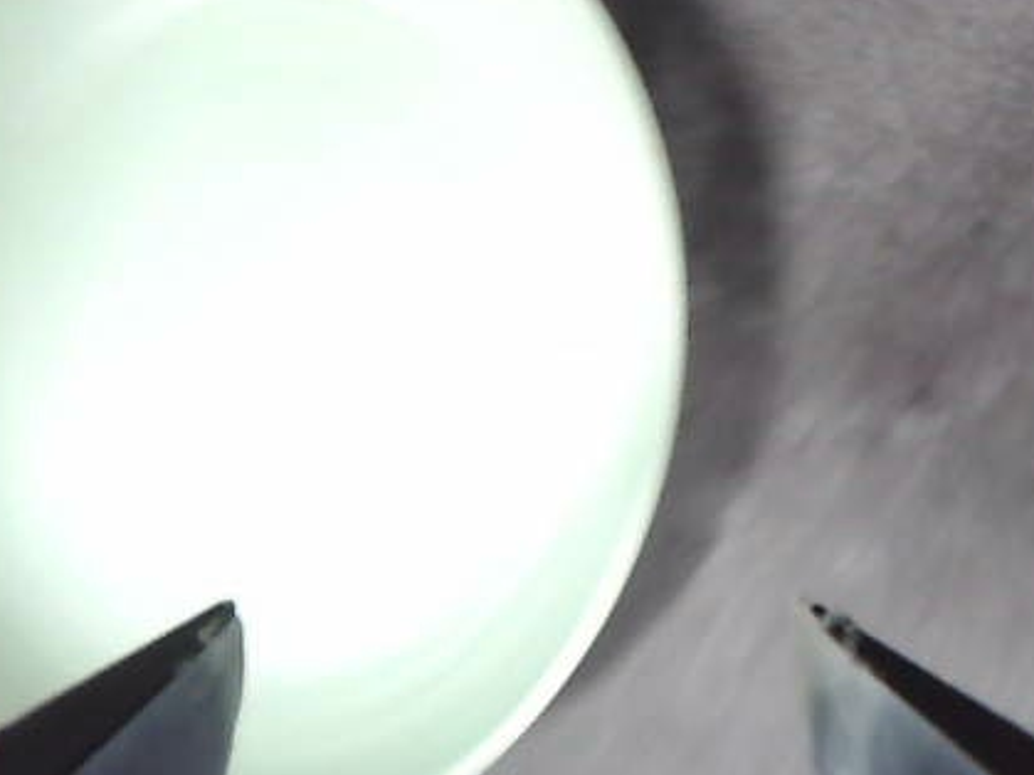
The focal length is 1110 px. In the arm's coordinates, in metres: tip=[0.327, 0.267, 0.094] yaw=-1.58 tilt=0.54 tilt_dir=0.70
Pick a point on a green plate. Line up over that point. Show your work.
Green plate: pixel (250, 373)
Going straight down, the gripper lands at: (684, 571)
Error right in the picture ≈ -0.093 m
Error up in the picture ≈ 0.036 m
Picture right, in the arm's axes = (cos(yaw), sin(yaw)) = (cos(-1.58), sin(-1.58)) = (-0.009, -1.000)
Picture up, in the arm's axes = (-sin(yaw), cos(yaw)) = (1.000, -0.009)
Move = error right × picture right + error up × picture up = -0.093 × (-0.009, -1.000) + 0.036 × (1.000, -0.009) = (0.037, 0.093) m
Target = tip + move = (0.327, 0.267) + (0.037, 0.093) = (0.364, 0.360) m
Distance to move = √(0.037² + 0.093²) = 0.100 m
Lined up before the move (within 0.02 m)? 0.100 ≥ 0.02, so no
